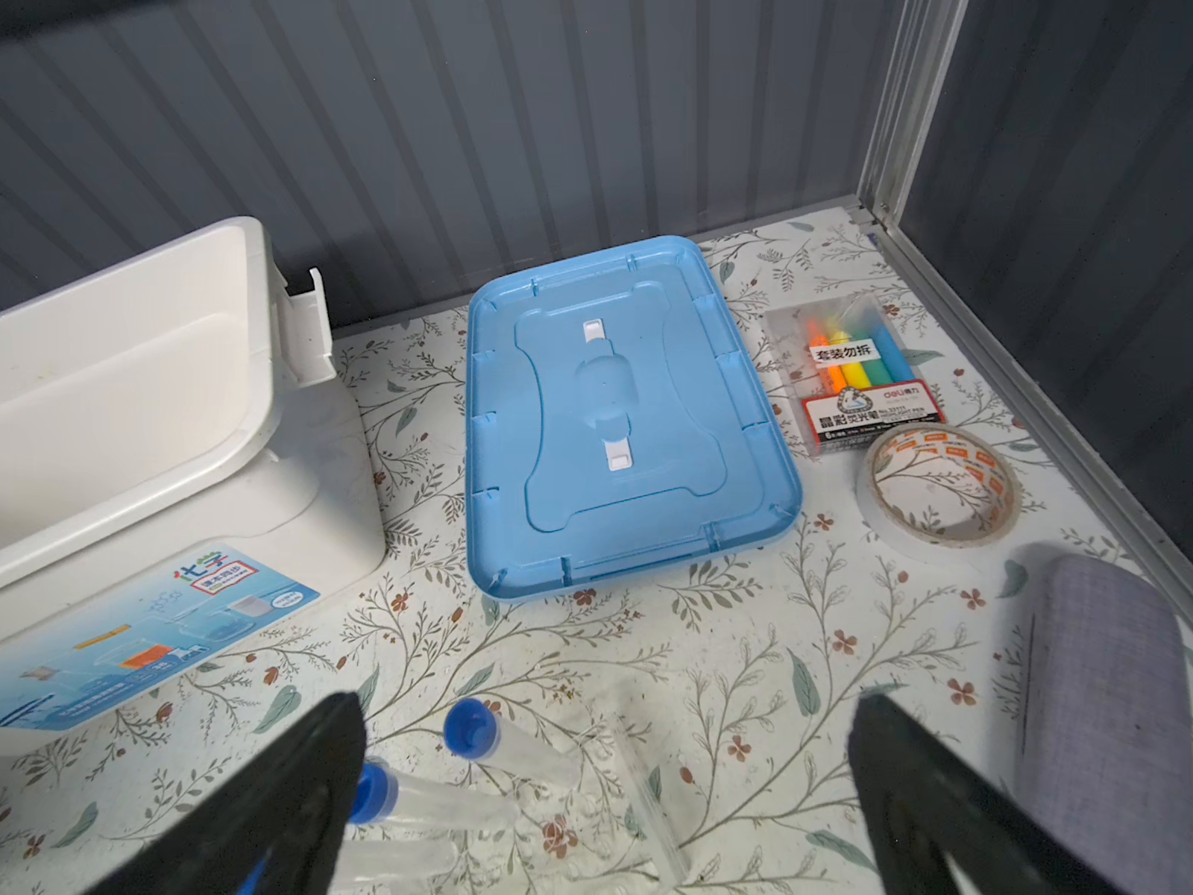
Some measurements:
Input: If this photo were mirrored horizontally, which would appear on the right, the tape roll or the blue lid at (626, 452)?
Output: The blue lid
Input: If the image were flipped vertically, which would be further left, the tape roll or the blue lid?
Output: The blue lid
